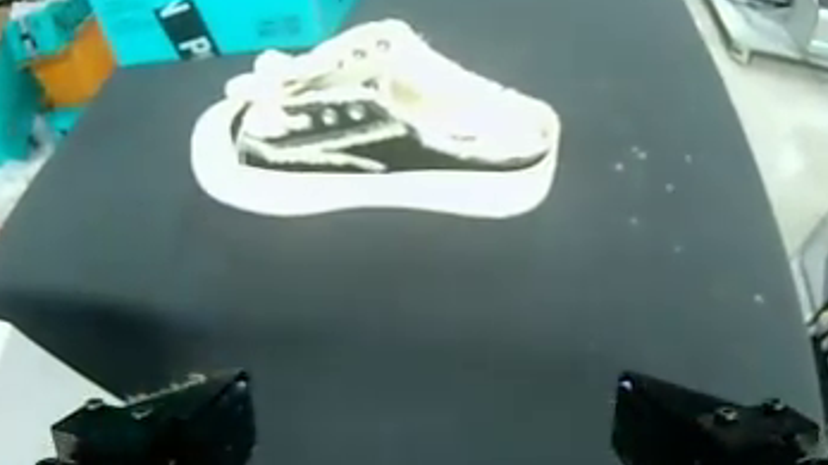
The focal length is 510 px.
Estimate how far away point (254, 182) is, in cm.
32.6
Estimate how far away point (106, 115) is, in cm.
45.2
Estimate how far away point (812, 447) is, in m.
0.06
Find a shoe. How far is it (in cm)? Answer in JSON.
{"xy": [366, 120], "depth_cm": 27.8}
